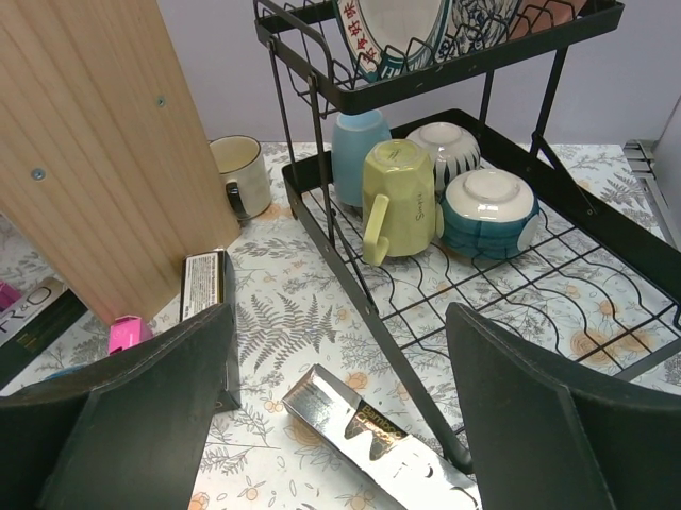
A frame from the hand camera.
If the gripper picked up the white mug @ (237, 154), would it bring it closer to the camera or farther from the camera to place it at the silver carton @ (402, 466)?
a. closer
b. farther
a
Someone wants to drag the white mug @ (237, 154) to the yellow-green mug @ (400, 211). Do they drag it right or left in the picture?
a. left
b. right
b
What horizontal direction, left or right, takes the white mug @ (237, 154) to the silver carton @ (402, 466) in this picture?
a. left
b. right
b
